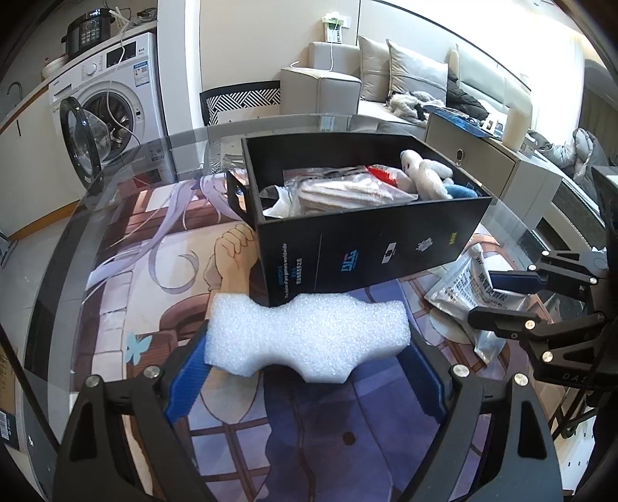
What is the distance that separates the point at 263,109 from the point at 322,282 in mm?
1612

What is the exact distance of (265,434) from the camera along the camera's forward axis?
0.10 meters

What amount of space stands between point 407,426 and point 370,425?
0.02 m

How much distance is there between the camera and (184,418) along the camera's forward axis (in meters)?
0.10

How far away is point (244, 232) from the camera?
0.675 feet

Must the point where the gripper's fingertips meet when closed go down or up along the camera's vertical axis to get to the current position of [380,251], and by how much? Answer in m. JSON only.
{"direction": "up", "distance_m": 0.038}

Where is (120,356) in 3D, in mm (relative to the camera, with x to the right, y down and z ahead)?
(-132, 71, 117)

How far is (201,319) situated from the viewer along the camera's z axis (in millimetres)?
146

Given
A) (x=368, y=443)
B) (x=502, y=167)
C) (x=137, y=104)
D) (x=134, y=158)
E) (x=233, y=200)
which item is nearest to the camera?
(x=368, y=443)

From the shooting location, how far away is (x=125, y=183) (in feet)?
0.91

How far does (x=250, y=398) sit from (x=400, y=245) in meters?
0.13

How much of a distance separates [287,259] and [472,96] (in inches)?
74.98

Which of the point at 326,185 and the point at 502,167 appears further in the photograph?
the point at 502,167

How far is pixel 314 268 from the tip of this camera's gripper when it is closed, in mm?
28

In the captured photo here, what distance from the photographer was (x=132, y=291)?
0.508 feet

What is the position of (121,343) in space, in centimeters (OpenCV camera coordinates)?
(-13.4, 6.3, 12.4)

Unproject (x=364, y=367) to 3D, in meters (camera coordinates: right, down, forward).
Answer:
(0.035, 0.068, 0.131)

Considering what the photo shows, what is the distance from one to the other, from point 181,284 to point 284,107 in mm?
1459

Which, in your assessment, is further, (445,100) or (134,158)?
(445,100)

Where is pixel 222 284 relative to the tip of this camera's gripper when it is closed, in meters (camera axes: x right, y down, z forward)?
(-0.063, -0.014, 0.037)

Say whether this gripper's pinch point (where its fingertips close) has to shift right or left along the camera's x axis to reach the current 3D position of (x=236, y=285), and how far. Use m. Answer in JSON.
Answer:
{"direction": "left", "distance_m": 0.051}

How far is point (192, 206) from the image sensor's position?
230 mm

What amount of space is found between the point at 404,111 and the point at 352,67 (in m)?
0.59

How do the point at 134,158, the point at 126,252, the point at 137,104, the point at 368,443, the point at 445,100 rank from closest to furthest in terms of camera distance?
the point at 368,443 < the point at 126,252 < the point at 134,158 < the point at 137,104 < the point at 445,100

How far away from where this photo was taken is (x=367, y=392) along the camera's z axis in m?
0.12

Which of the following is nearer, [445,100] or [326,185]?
[326,185]

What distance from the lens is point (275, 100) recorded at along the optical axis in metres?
1.34
